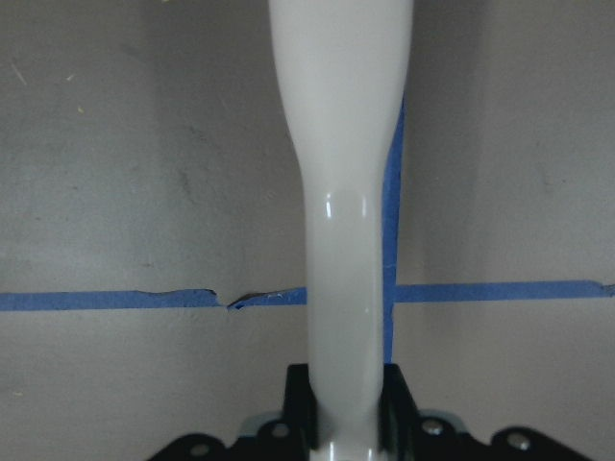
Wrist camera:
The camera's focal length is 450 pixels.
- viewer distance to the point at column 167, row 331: 9 inches
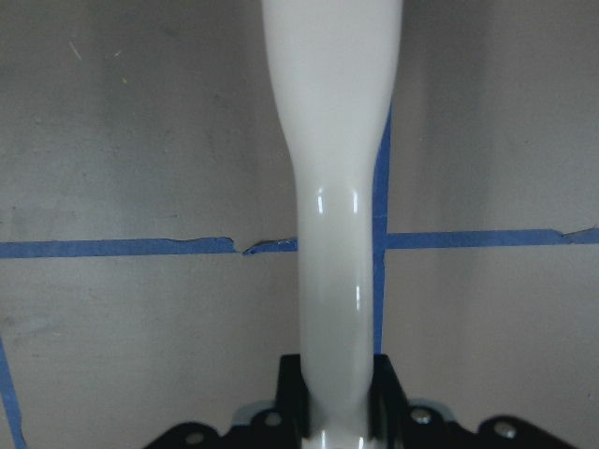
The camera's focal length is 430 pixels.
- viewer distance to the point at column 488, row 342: 11 inches
